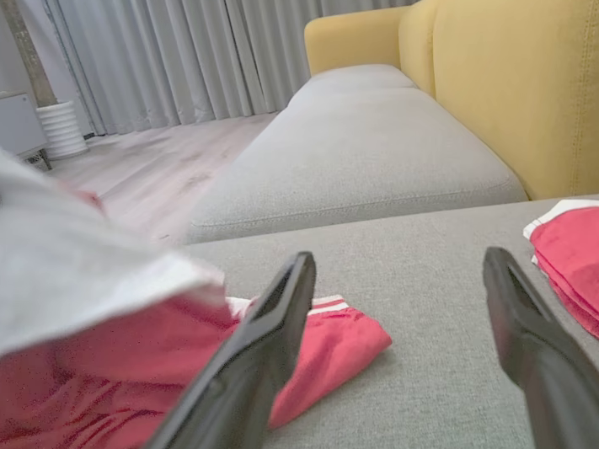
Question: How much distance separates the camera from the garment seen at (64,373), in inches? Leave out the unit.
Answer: 9.0

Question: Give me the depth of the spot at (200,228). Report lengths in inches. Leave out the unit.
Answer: 26.7

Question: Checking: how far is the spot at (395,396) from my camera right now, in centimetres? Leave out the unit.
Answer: 22.5

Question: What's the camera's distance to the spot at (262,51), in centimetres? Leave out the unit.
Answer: 357.4

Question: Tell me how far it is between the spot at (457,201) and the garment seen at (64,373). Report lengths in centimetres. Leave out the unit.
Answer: 51.6

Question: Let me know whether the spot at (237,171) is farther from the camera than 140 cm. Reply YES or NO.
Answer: NO

